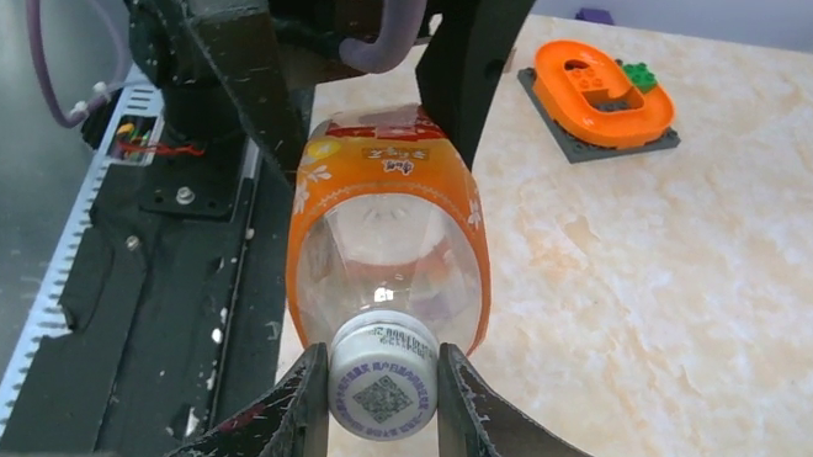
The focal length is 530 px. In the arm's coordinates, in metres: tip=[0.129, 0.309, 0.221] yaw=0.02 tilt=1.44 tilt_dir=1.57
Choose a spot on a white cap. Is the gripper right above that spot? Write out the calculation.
White cap: pixel (383, 391)
Where the gripper would land: (386, 360)
Offset right in the image ≈ -0.001 m
Offset up in the image ≈ -0.012 m
Image right, in the arm's axes = (cos(yaw), sin(yaw)) = (cos(0.02), sin(0.02)) = (1.000, 0.020)
Image up, in the arm's axes = (-sin(yaw), cos(yaw)) = (-0.020, 1.000)
Move = offset right · image right + offset up · image up = -0.001 · (1.000, 0.020) + (-0.012) · (-0.020, 1.000) = (-0.001, -0.012) m
New position = tip + move = (0.129, 0.309) + (-0.001, -0.012) = (0.128, 0.297) m
Length of the move = √((-0.001)² + (-0.012)²) = 0.012 m
Lined up (within 0.02 m)? 0.012 < 0.02, so yes
